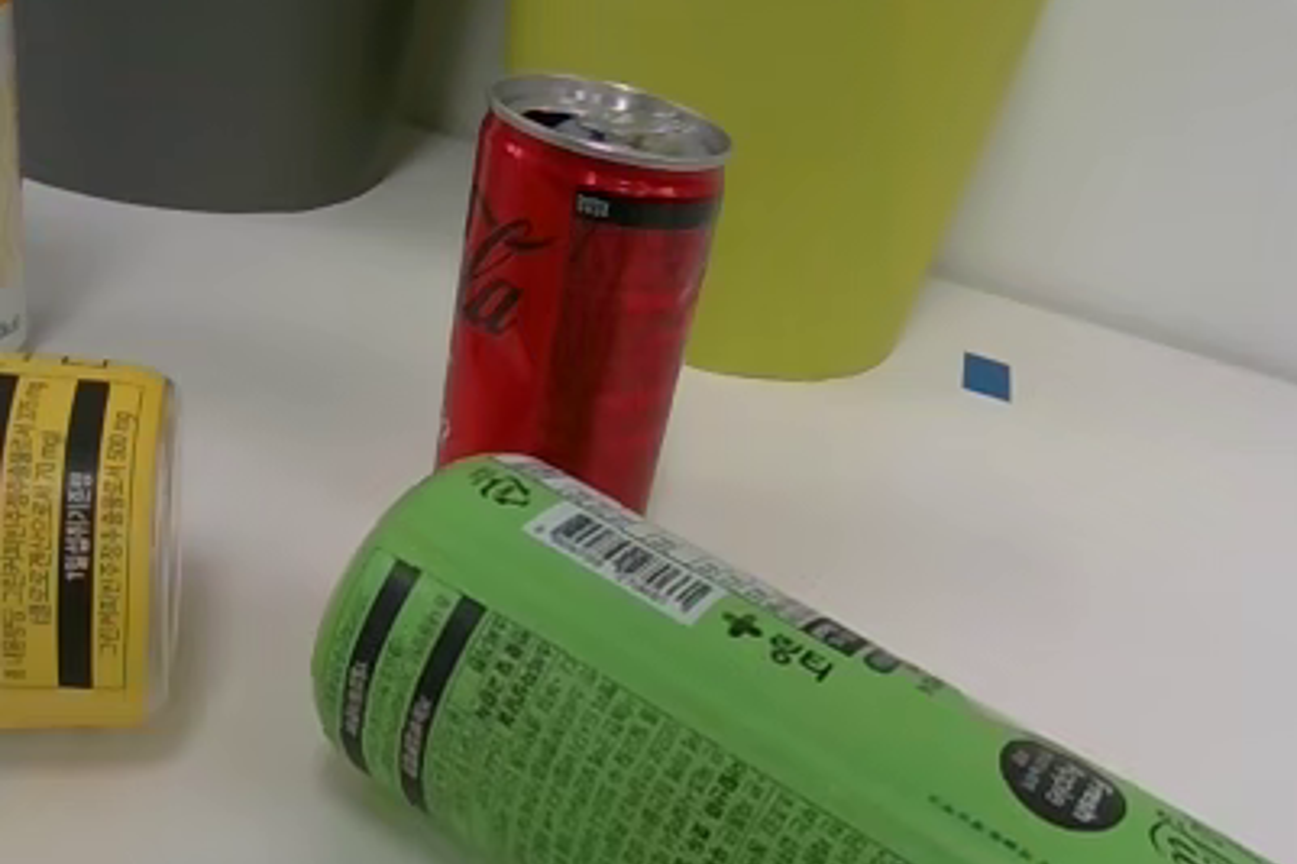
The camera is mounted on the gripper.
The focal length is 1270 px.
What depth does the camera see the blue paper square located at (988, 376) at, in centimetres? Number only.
48.6
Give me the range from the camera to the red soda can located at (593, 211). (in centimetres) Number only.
25.1
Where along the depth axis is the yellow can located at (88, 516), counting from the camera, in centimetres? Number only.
19.4
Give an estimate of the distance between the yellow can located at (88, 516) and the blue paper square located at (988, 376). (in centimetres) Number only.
35.3
